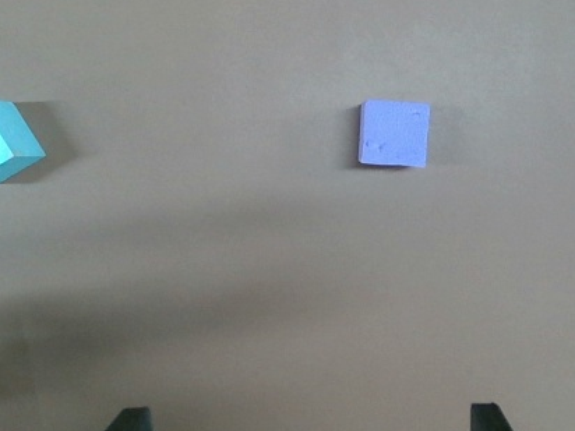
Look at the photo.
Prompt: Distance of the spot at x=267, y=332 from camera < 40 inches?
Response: yep

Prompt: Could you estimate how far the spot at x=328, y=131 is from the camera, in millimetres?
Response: Around 557 millimetres.

